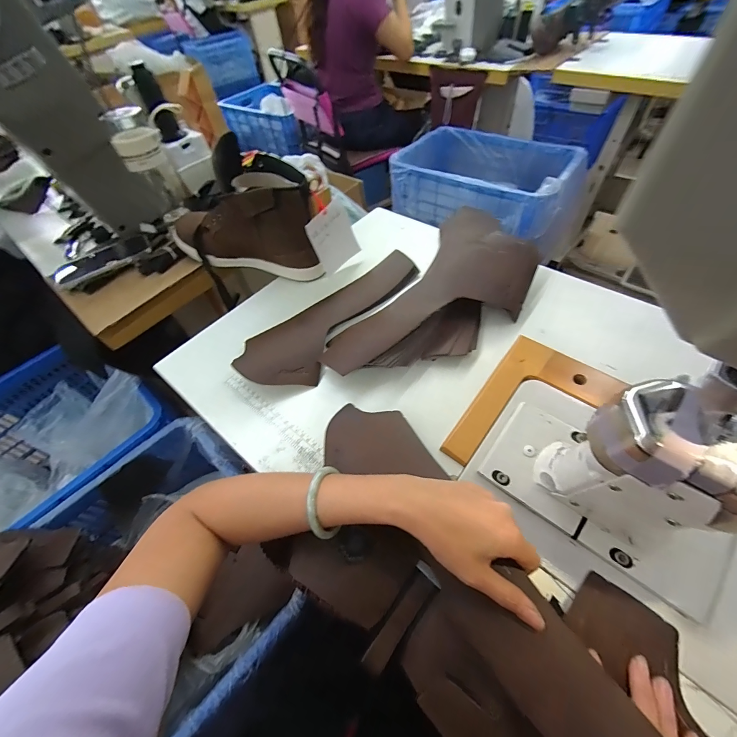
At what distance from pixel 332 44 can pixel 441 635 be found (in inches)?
65.07

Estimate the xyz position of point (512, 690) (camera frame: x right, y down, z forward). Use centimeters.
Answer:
(10.6, 23.8, 24.0)

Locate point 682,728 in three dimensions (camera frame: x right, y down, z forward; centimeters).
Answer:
(22.6, 25.9, 23.4)

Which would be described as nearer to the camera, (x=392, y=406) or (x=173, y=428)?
(x=392, y=406)

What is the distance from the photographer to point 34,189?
79.4 centimetres

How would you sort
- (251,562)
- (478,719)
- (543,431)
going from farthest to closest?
(251,562), (543,431), (478,719)

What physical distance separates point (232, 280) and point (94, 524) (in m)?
0.536

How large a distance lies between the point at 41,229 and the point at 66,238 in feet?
0.317

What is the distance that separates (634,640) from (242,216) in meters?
0.625

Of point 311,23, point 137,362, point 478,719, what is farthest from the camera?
point 311,23

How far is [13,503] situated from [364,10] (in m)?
1.770

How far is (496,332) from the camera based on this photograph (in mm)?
472

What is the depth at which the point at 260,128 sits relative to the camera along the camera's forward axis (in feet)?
5.410

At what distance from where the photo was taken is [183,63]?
1952 millimetres

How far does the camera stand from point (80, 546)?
0.457 metres

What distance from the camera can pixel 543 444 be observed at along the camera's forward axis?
34.7cm

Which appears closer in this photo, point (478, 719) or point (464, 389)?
point (478, 719)

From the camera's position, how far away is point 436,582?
291mm

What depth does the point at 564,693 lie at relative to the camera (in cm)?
22.8

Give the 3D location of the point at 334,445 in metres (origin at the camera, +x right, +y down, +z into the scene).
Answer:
(-0.038, 0.087, 0.368)

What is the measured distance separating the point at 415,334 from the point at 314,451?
0.652 feet

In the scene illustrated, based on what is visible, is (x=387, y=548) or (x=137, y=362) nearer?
(x=387, y=548)

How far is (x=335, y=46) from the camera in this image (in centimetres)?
116.8
